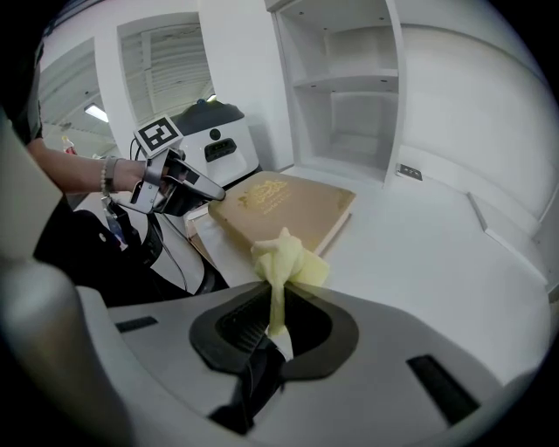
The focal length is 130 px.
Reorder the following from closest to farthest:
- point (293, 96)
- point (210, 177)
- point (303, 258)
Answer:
point (303, 258)
point (293, 96)
point (210, 177)

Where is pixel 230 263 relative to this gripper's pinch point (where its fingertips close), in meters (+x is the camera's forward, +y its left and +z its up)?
(0.076, 0.067, -0.013)

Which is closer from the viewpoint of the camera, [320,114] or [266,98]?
[320,114]

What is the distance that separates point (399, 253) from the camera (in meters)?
0.15

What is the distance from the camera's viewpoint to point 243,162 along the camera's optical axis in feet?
2.20

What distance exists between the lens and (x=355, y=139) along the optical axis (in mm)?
428

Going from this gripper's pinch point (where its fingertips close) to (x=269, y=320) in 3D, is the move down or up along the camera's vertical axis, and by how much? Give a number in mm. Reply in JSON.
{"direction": "down", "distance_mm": 36}

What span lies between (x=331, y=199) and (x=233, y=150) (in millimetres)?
616

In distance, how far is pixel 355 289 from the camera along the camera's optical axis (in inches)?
5.36

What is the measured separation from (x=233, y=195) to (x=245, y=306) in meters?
0.21

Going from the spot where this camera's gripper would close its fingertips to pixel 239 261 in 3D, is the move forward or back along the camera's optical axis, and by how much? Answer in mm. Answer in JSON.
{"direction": "forward", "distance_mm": 76}

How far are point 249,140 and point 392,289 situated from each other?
2.707 ft

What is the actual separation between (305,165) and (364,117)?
30.5cm

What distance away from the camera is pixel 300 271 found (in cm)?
10.8

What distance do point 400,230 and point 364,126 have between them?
0.43 m

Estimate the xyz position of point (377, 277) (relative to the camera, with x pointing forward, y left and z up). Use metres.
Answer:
(0.139, -0.127, -0.076)

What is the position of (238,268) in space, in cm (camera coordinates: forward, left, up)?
(17.5, 5.8, -7.1)

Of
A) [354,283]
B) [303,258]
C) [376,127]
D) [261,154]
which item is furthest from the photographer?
[261,154]

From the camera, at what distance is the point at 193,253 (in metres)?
0.70

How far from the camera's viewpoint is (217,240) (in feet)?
0.72

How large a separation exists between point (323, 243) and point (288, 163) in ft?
2.50

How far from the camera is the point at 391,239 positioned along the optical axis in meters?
0.17

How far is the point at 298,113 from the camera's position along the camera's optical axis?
319 mm

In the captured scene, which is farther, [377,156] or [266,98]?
[266,98]

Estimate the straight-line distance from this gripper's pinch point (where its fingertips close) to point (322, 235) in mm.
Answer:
76

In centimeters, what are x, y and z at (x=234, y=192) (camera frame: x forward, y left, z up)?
(25.1, 9.0, 5.2)

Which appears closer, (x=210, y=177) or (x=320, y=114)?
(x=320, y=114)
